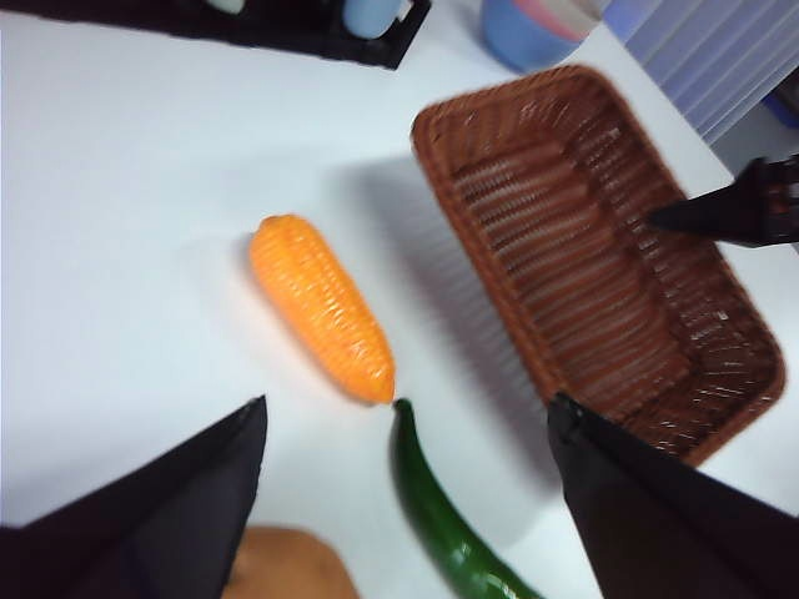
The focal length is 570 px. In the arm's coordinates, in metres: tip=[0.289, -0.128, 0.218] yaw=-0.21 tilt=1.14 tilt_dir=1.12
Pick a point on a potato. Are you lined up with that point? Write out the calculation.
Potato: at (289, 568)
Where the gripper would land if it went straight down: (255, 571)
Gap right in the picture ≈ 0.014 m
Gap up in the picture ≈ 0.003 m
Picture right, in the arm's axes = (cos(yaw), sin(yaw)) = (cos(-0.21), sin(-0.21)) = (0.978, -0.208)
Picture up, in the arm's axes = (-sin(yaw), cos(yaw)) = (0.208, 0.978)
Move = gap right · picture right + gap up · picture up = 0.014 · (0.978, -0.208) + 0.003 · (0.208, 0.978) = (0.014, 0.000) m
Goal = tip + move = (0.289, -0.128) + (0.014, 0.000) = (0.303, -0.128) m
Distance to move = √(0.014² + 0.000²) = 0.014 m
Lined up (within 0.02 m)? 0.014 < 0.02, so yes
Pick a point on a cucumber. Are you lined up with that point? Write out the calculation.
Cucumber: at (443, 512)
Where the gripper would land if it went straight down: (255, 571)
Gap right in the picture ≈ 0.106 m
Gap up in the picture ≈ 0.052 m
Picture right, in the arm's axes = (cos(yaw), sin(yaw)) = (cos(-0.21), sin(-0.21)) = (0.978, -0.208)
Picture up, in the arm's axes = (-sin(yaw), cos(yaw)) = (0.208, 0.978)
Move = gap right · picture right + gap up · picture up = 0.106 · (0.978, -0.208) + 0.052 · (0.208, 0.978) = (0.114, 0.029) m
Goal = tip + move = (0.289, -0.128) + (0.114, 0.029) = (0.403, -0.099) m
Distance to move = √(0.114² + 0.029²) = 0.118 m
Lined up (within 0.02 m)? 0.118 ≥ 0.02, so no
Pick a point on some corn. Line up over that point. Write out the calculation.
Corn: at (323, 303)
Where the gripper would land if it went straight down: (255, 571)
Gap right in the picture ≈ 0.017 m
Gap up in the picture ≈ 0.152 m
Picture right, in the arm's axes = (cos(yaw), sin(yaw)) = (cos(-0.21), sin(-0.21)) = (0.978, -0.208)
Picture up, in the arm's axes = (-sin(yaw), cos(yaw)) = (0.208, 0.978)
Move = gap right · picture right + gap up · picture up = 0.017 · (0.978, -0.208) + 0.152 · (0.208, 0.978) = (0.048, 0.145) m
Goal = tip + move = (0.289, -0.128) + (0.048, 0.145) = (0.337, 0.017) m
Distance to move = √(0.048² + 0.145²) = 0.153 m
Lined up before the move (within 0.02 m)? 0.153 ≥ 0.02, so no
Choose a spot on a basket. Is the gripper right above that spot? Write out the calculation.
Basket: at (599, 273)
Where the gripper would land if it went straight down: (255, 571)
Gap right in the picture ≈ 0.241 m
Gap up in the picture ≈ 0.256 m
Picture right, in the arm's axes = (cos(yaw), sin(yaw)) = (cos(-0.21), sin(-0.21)) = (0.978, -0.208)
Picture up, in the arm's axes = (-sin(yaw), cos(yaw)) = (0.208, 0.978)
Move = gap right · picture right + gap up · picture up = 0.241 · (0.978, -0.208) + 0.256 · (0.208, 0.978) = (0.289, 0.200) m
Goal = tip + move = (0.289, -0.128) + (0.289, 0.200) = (0.578, 0.072) m
Distance to move = √(0.289² + 0.200²) = 0.351 m
Lined up (within 0.02 m)? 0.351 ≥ 0.02, so no
